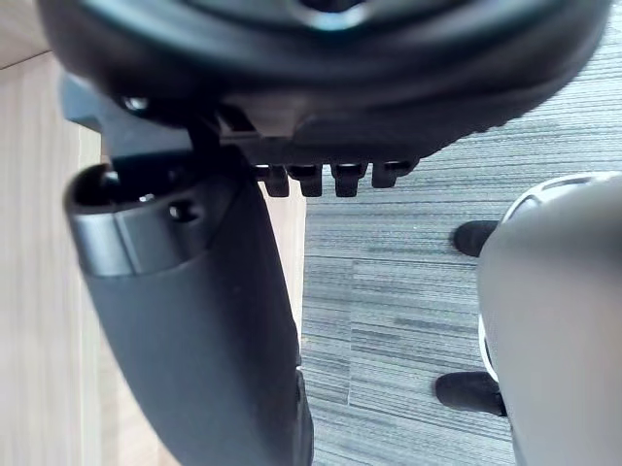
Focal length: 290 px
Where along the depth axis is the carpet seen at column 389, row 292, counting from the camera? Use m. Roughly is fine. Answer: 0.61 m.
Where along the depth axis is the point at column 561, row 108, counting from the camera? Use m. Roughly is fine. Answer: 0.50 m.
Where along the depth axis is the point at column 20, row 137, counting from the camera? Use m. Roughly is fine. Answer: 0.28 m.
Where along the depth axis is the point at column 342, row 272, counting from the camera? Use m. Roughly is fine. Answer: 0.65 m.
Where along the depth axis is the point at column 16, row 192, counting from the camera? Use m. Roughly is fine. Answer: 0.28 m.
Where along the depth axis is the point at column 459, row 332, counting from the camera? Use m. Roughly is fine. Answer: 0.56 m.
